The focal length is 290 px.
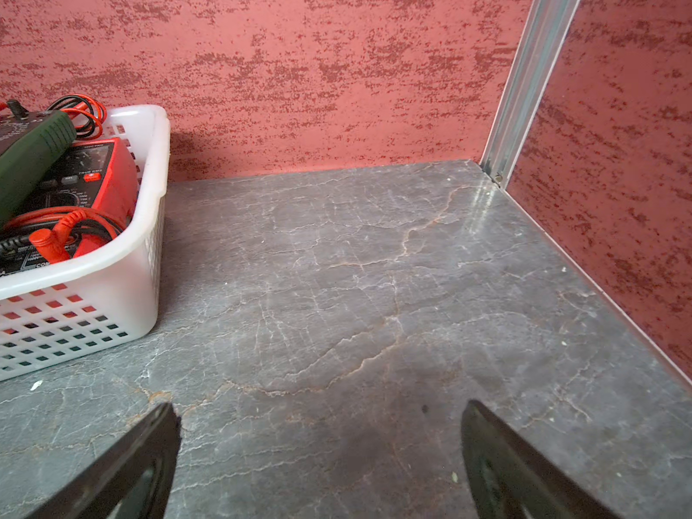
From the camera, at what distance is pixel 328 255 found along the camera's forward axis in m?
0.29

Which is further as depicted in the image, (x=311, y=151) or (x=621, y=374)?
(x=311, y=151)

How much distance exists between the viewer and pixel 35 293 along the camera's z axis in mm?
141

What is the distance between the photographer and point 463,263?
293 millimetres

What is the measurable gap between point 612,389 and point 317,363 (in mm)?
196

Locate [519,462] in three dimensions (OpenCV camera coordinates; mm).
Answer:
(42, 46, 77)

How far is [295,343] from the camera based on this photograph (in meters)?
0.23

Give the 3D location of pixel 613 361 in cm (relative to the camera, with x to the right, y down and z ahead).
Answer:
(18.6, 6.7, 22.8)

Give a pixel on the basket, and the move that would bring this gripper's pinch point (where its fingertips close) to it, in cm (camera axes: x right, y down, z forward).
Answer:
[39,332], offset (-18.2, -0.6, 6.7)

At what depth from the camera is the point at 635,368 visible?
225 millimetres

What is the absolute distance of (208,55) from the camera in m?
0.33

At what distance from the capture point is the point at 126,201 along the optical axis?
9.31 inches

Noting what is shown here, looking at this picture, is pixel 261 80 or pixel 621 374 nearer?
pixel 621 374

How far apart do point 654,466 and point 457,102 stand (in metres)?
0.39

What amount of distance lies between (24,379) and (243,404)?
170 mm

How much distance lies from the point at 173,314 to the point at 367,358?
16.8 centimetres

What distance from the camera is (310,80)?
372mm

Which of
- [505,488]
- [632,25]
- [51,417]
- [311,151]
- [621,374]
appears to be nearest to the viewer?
[505,488]
